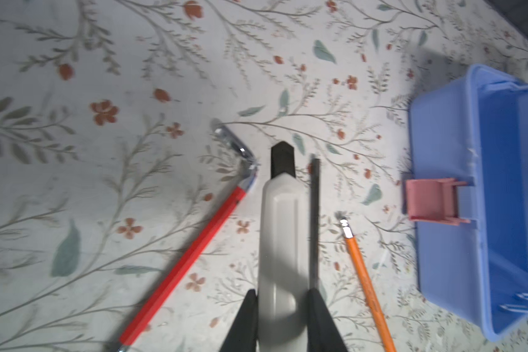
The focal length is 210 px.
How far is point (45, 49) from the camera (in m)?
0.14
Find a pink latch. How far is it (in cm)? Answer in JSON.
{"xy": [431, 194], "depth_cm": 24.5}
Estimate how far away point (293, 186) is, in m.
0.09
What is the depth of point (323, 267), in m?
0.22
